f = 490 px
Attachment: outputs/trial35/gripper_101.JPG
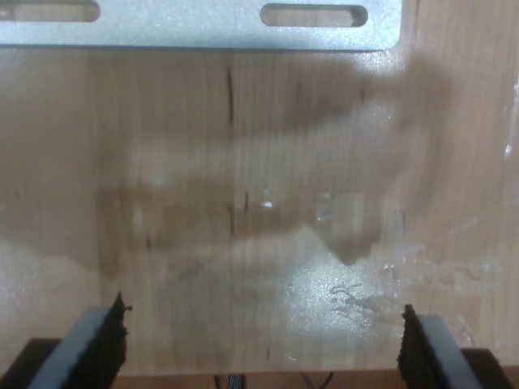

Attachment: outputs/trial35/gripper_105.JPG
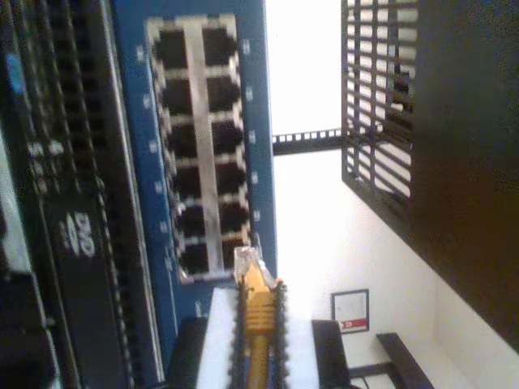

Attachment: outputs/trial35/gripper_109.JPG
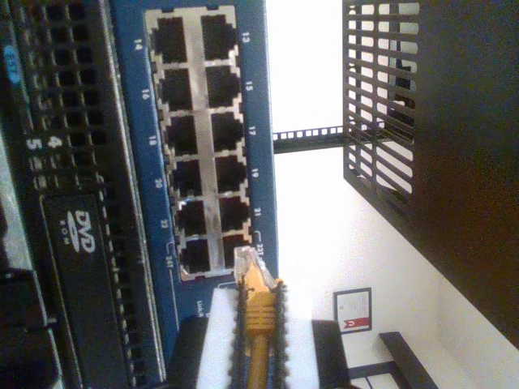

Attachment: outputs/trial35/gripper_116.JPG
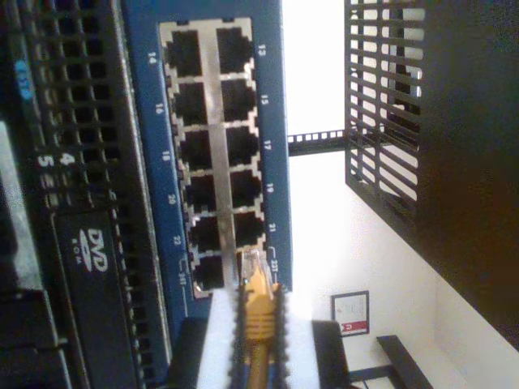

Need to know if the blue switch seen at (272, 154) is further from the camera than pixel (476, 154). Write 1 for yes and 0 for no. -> 0
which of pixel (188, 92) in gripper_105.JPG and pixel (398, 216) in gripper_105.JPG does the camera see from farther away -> Pixel (398, 216) in gripper_105.JPG is the farther one.
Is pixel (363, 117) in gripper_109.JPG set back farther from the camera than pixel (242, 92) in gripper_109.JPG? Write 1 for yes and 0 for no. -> 1
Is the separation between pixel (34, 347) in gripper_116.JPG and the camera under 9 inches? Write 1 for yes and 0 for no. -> 1
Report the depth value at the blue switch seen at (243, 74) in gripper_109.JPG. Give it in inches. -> I'd say 6.0 inches.
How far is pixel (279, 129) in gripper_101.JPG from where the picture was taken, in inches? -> About 6.0 inches from the camera.
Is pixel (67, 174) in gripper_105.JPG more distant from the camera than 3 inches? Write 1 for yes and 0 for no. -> 1
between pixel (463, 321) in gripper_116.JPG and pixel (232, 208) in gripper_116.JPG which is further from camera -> It would be pixel (463, 321) in gripper_116.JPG.
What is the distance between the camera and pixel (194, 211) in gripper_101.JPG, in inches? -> I'd say 6.3 inches.
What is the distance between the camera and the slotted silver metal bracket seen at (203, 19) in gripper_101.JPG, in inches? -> It's about 5.5 inches away.
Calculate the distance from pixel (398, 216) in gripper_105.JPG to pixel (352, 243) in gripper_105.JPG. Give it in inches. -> Close to 103.0 inches.
